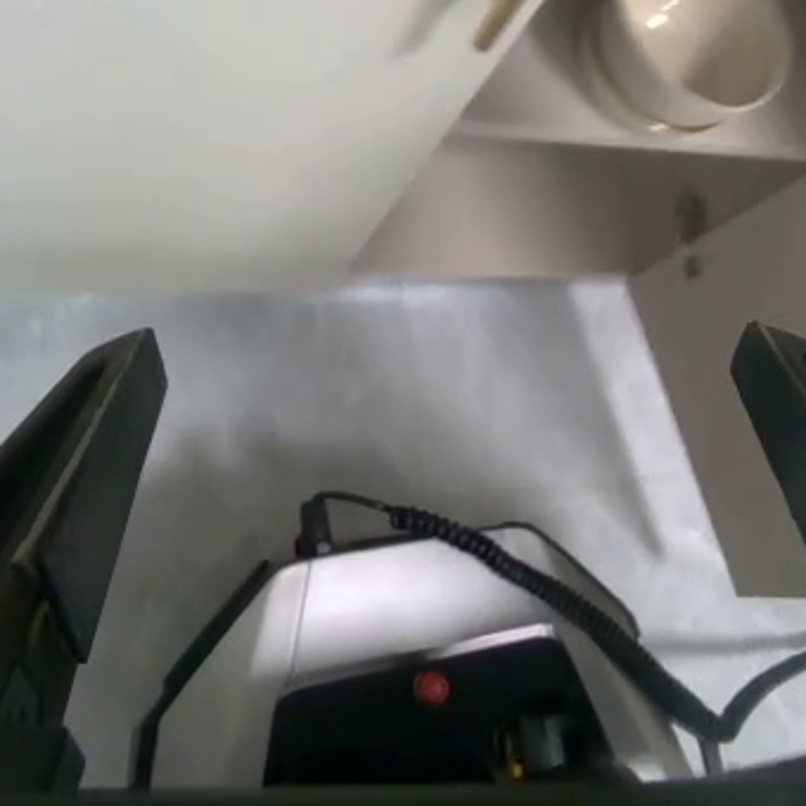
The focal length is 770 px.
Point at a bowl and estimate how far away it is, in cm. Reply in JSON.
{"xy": [691, 36], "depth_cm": 63.0}
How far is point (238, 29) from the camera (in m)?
0.40
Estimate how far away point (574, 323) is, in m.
1.07
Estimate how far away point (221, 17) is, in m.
0.39
